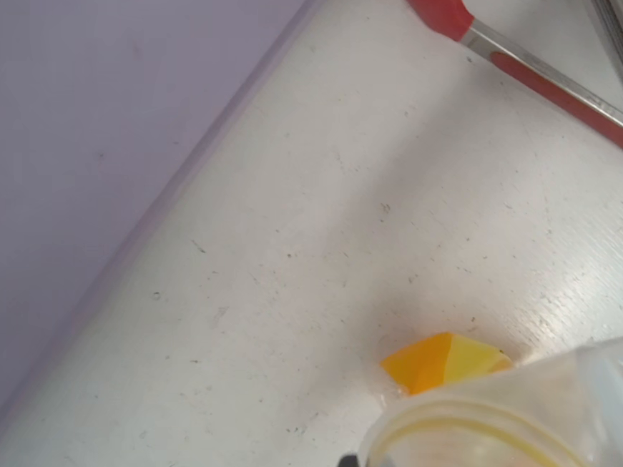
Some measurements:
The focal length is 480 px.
**Give me the range from the camera to the spot at [181, 39].**
Approx. 0.249 meters

**Give me the range from the camera to the spot at [484, 322].**
Approx. 0.256 meters

**Give me the range from the camera to the spot at [169, 129].**
Approx. 0.246 meters

**Give me the range from the camera to the spot at [60, 199].**
Approx. 0.240 meters

